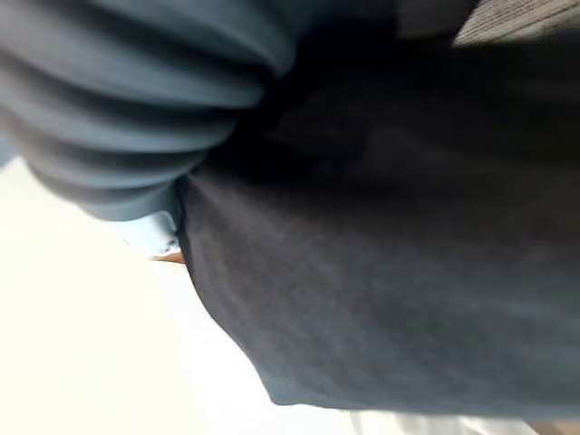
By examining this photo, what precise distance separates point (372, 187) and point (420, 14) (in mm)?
50

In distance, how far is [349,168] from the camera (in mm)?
69

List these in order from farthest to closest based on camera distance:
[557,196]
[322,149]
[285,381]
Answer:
[285,381], [322,149], [557,196]

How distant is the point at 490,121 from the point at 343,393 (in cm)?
8.4

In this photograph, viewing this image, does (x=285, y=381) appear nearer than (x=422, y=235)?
No

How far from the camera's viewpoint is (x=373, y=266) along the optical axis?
0.062 m

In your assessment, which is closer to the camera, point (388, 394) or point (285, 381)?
point (388, 394)

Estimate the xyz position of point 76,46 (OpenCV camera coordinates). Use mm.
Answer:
(-34, -32, 49)

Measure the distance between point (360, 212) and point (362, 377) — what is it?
0.164 ft

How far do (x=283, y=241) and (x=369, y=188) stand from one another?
0.082 feet

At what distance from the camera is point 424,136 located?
0.202 feet

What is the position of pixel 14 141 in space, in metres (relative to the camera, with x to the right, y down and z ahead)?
(-0.066, -0.023, 0.072)

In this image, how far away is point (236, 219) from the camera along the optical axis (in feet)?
0.270

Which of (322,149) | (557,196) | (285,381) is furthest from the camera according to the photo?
(285,381)

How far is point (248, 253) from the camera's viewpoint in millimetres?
84

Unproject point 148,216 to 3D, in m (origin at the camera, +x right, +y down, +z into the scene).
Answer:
(-0.044, -0.005, 0.098)

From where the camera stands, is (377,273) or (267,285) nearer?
(377,273)

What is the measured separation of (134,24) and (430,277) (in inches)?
2.75

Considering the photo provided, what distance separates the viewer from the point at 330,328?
0.077 meters

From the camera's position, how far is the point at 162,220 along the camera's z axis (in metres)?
0.102

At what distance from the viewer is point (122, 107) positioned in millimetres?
60

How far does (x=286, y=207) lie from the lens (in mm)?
73
